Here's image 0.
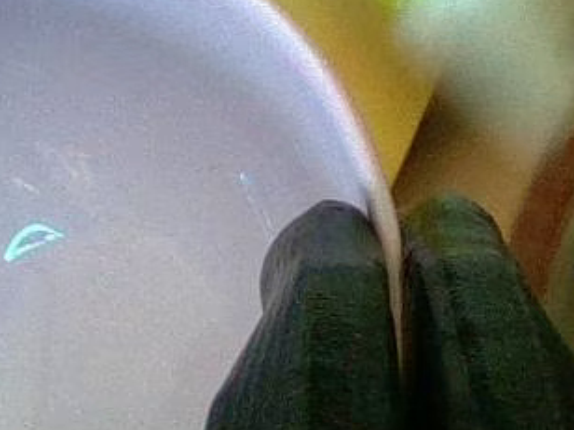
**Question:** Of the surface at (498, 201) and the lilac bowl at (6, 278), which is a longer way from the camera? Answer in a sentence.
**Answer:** The surface at (498, 201) lies farther out.

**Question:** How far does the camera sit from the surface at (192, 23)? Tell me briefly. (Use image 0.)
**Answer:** Close to 111 mm.

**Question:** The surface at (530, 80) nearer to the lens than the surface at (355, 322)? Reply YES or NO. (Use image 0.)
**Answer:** NO

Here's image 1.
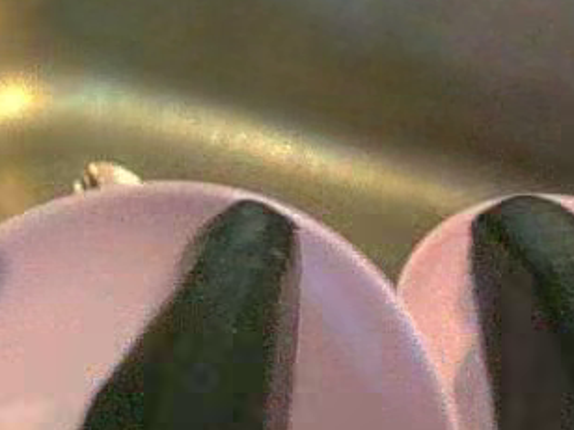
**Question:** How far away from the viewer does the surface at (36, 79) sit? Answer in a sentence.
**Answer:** The camera is 309 mm from the surface at (36, 79).

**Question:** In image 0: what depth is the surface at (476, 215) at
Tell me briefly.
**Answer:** Somewhere near 87 mm.

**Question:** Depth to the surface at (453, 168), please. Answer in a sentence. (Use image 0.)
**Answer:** It's about 289 mm away.

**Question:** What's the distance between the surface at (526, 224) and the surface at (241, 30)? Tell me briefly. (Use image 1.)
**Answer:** 233 mm

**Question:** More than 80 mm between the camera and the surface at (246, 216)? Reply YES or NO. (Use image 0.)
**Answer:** YES

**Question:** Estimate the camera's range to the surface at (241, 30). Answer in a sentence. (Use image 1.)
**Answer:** It's roughly 301 mm from the lens.

